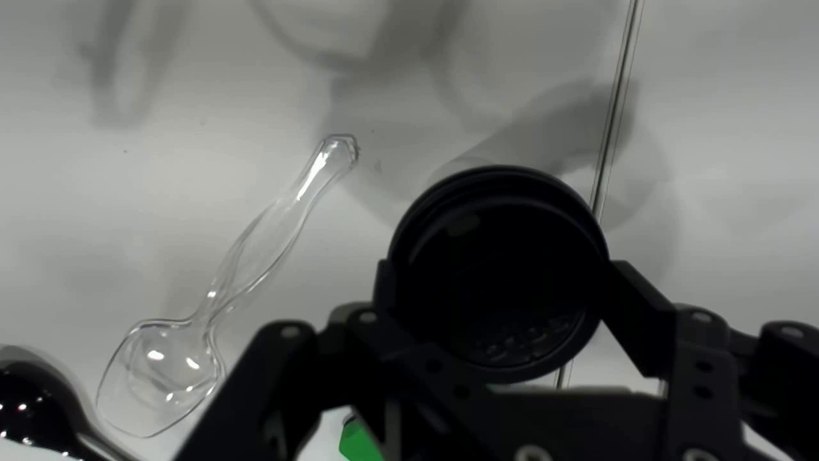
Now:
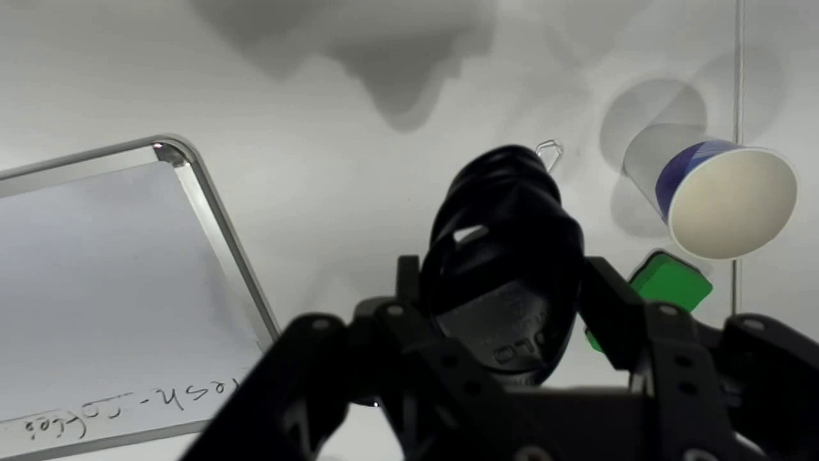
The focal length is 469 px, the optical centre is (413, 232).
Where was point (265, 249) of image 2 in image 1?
out of view
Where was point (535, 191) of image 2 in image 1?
moved
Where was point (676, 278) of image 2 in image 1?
hidden
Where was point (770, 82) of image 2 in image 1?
[647, 158]
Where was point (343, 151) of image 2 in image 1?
[38, 42]
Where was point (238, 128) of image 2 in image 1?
out of view
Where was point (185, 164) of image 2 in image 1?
out of view
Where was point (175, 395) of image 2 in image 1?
out of view
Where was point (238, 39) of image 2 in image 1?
out of view
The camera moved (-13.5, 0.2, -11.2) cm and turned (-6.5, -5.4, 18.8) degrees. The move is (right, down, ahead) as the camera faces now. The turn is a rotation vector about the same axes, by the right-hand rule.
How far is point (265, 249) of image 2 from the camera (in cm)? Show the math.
Same point in image 1: out of view, so can't triangulate
Depth by eye ~ 38.7 cm
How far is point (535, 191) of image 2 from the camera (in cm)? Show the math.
Same point in image 1: it moved, so can't triangulate
Depth by eye ~ 15.1 cm
